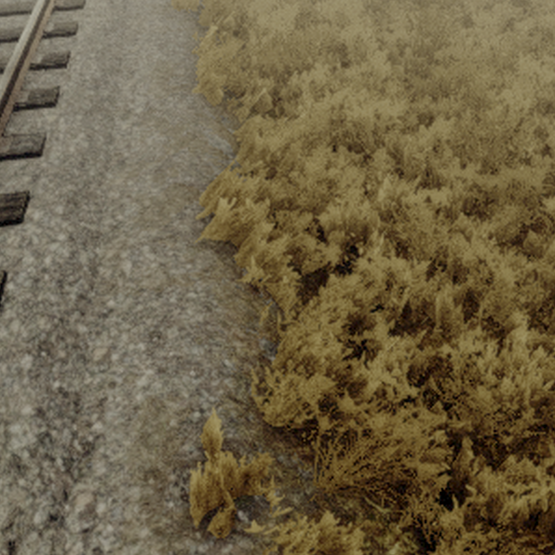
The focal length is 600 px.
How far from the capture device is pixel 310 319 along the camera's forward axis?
400 centimetres

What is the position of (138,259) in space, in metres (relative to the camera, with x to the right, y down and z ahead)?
(-1.05, -0.14, 4.50)

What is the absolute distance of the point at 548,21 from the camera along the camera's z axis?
762cm

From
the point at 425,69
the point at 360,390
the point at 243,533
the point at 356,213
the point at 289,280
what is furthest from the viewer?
the point at 425,69

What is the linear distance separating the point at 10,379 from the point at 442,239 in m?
3.32

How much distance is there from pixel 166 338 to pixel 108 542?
1.31 meters

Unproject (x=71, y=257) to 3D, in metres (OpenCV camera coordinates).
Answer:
(-1.53, -0.15, 4.43)

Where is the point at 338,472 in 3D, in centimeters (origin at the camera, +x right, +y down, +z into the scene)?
(33, 106, 330)

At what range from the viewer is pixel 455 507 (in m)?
3.24

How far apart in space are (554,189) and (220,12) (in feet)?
17.3

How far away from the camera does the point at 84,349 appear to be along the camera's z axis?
3874 mm

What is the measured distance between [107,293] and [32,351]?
70 centimetres

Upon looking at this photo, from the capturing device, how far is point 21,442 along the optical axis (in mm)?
3270

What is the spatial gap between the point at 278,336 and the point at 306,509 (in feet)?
4.22

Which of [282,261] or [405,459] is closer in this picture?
[405,459]

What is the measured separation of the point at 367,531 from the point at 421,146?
3.90 metres

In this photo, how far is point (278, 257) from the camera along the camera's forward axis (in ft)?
15.0

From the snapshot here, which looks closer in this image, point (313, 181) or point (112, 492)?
point (112, 492)

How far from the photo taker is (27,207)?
189 inches

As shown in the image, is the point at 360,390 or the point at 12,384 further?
the point at 360,390

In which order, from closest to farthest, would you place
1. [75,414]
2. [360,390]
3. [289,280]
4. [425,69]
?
[75,414] → [360,390] → [289,280] → [425,69]

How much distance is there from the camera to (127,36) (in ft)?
25.7

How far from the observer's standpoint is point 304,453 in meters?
3.58
